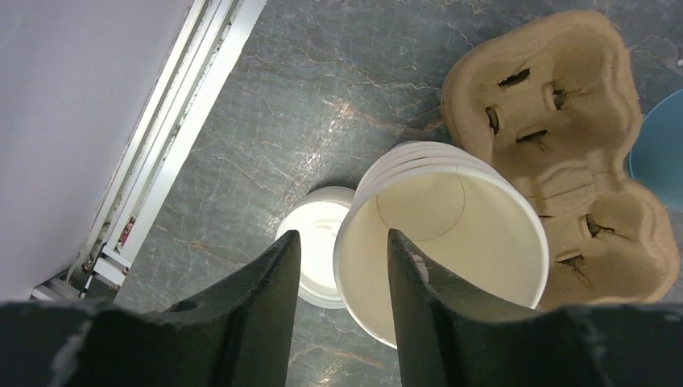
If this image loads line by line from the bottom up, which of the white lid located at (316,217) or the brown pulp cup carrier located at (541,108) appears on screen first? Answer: The white lid
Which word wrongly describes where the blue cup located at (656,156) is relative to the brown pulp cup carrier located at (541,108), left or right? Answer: Left
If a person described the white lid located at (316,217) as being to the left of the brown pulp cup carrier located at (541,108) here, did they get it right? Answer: Yes
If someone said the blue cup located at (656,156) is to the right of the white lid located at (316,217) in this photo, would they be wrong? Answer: No
